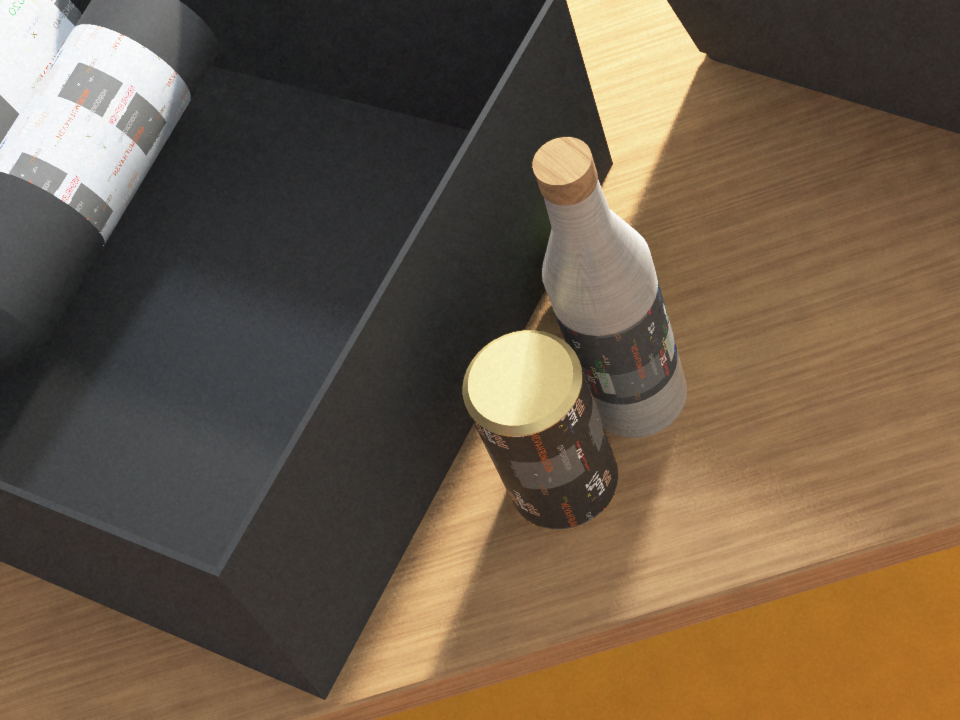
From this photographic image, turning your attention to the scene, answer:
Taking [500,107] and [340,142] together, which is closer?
[500,107]

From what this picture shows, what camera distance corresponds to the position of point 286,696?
1007 millimetres

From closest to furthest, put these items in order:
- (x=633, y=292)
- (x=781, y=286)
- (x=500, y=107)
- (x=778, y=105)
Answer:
(x=633, y=292) → (x=500, y=107) → (x=781, y=286) → (x=778, y=105)

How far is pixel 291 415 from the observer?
3.629 ft

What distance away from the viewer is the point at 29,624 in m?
1.075

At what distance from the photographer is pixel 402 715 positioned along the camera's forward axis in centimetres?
184.6

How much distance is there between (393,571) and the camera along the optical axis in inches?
40.64

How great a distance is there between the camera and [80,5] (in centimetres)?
130.2

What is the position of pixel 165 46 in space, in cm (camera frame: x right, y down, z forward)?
(-20.2, -20.2, 112.3)

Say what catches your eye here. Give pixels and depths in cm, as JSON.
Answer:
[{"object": "can", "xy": [542, 429], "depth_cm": 92.1}]

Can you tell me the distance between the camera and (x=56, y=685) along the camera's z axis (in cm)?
104.8

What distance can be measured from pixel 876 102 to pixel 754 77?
8.9cm

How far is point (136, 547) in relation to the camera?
89.0cm

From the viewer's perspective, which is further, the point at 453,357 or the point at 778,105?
the point at 778,105

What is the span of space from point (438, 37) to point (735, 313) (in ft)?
0.848

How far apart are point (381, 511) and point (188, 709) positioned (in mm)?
165

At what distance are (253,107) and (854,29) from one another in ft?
1.482

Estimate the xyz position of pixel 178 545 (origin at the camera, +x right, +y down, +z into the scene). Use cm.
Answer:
(-18.6, 11.4, 107.5)
